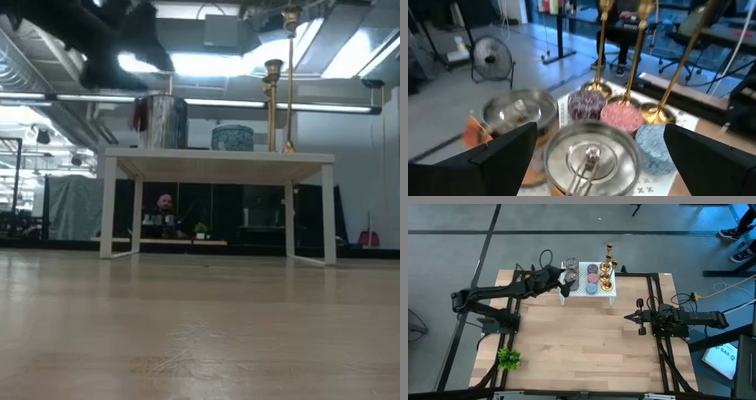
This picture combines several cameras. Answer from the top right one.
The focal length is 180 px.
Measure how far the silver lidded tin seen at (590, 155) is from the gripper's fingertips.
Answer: 0.072 meters
